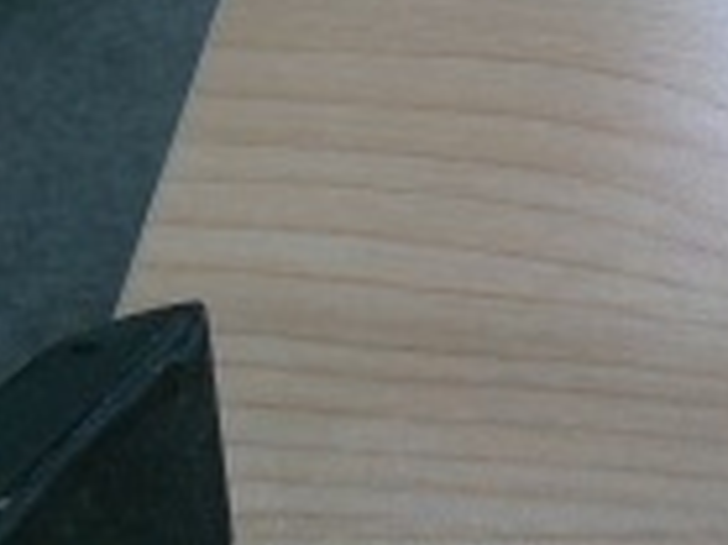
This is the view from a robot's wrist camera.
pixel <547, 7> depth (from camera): 195 mm.
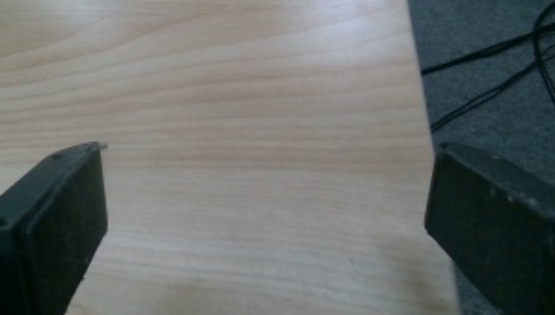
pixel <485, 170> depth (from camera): 85 mm.
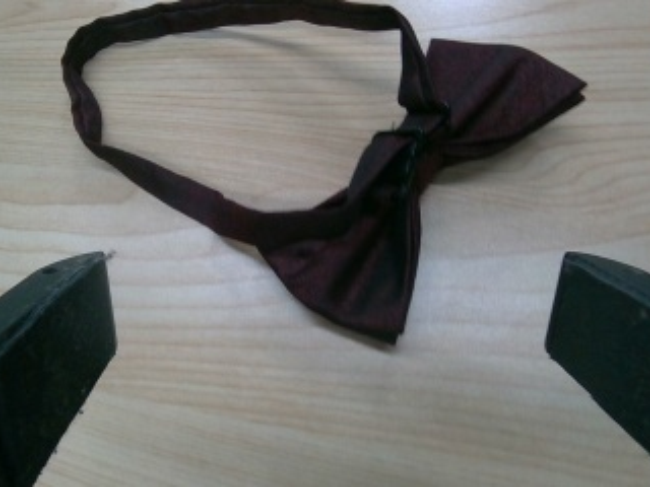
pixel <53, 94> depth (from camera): 202 mm.
